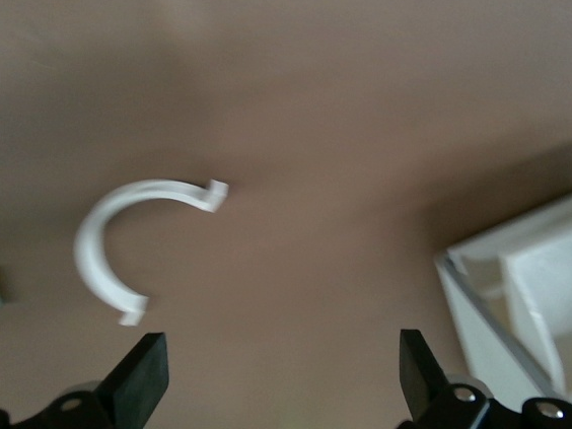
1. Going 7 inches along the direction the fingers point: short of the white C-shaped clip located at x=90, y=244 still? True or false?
true
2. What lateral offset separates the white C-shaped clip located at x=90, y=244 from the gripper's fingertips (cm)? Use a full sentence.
For the fingers to line up with the white C-shaped clip located at x=90, y=244, the hand should shift 21.8 centimetres to the left.
